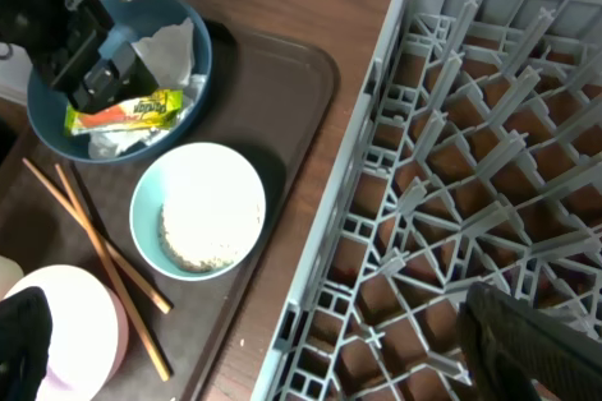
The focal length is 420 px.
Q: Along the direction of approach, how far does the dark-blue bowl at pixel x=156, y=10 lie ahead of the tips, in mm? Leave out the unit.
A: 413
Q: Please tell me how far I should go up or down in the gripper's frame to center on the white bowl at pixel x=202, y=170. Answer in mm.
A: 92 down
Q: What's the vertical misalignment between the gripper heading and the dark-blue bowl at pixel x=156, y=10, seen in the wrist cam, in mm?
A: 41 up
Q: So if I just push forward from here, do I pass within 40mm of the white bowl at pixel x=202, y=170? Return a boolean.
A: False
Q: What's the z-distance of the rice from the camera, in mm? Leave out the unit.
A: 385
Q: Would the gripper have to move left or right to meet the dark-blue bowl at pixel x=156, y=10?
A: left
